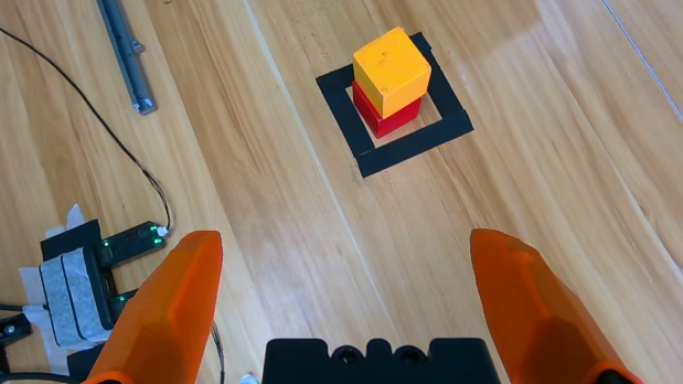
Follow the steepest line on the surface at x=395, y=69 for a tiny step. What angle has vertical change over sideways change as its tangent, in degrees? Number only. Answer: 2
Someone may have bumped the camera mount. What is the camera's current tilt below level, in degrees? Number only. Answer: 76
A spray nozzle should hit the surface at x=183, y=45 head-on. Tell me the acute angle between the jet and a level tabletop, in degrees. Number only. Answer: 90
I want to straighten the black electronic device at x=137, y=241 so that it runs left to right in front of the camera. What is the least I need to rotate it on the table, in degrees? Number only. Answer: 21
